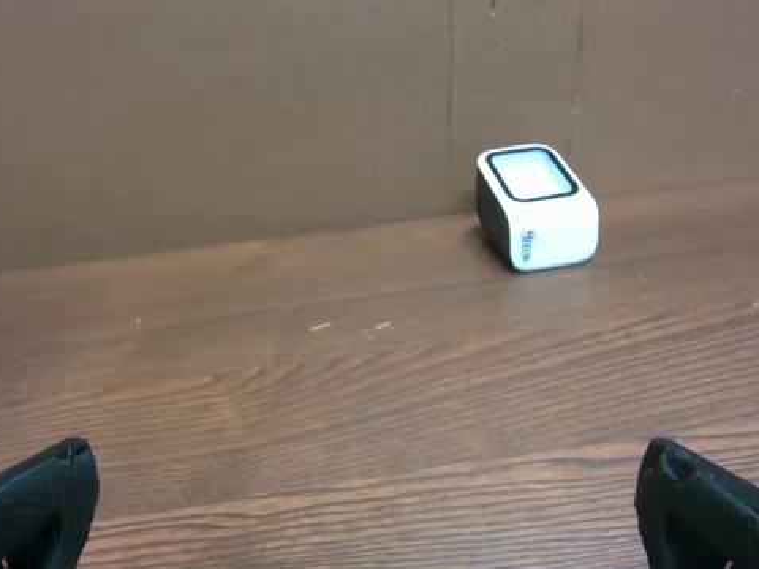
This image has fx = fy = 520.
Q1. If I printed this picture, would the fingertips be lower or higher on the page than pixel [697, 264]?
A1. The fingertips are lower in the picture.

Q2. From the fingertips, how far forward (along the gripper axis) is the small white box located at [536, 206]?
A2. Estimated 39.2 centimetres.

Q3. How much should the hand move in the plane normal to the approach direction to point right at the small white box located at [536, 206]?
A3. It's 16.6 centimetres to the right and 7.2 centimetres down.

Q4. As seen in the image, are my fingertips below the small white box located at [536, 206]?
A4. Yes.

